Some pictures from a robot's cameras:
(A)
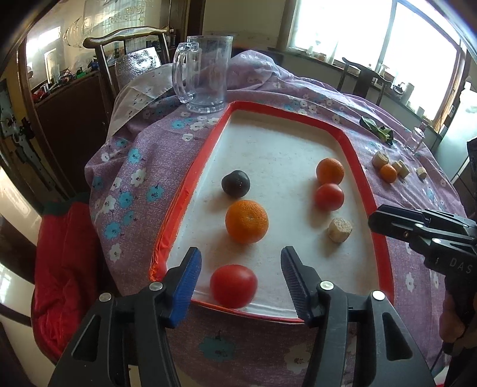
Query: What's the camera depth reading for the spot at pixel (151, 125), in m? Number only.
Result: 0.247
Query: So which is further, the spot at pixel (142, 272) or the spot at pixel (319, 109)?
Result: spot at pixel (319, 109)
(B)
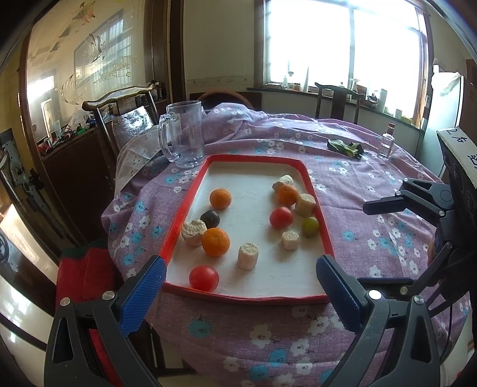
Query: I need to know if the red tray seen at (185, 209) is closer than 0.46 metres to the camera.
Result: yes
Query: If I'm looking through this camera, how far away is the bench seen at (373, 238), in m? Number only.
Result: 0.246
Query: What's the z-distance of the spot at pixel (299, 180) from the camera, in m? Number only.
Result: 0.366
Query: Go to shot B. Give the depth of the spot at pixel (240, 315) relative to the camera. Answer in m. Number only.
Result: 0.172
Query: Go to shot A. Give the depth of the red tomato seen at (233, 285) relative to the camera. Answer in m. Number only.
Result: 0.109
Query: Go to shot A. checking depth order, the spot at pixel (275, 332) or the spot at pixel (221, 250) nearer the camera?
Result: spot at pixel (275, 332)
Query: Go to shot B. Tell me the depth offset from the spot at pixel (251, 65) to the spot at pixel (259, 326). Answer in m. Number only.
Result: -1.241
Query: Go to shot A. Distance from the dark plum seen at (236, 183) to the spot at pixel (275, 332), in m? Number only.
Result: 0.137
